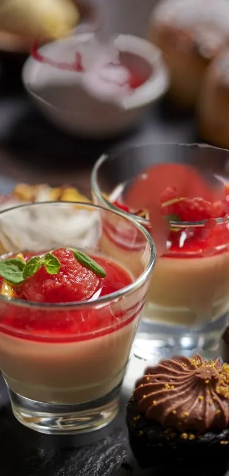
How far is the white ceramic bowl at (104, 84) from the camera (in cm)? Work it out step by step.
Endpoints: (21, 79), (169, 79)
True size ≈ 8.8 cm
Apparent size = 169 − 21 = 148 px
Focal length ≈ 1310 px
Distance from the camera = focal length × true size / apparent size = 1310 × 8.8 / 148 = 77.9 cm
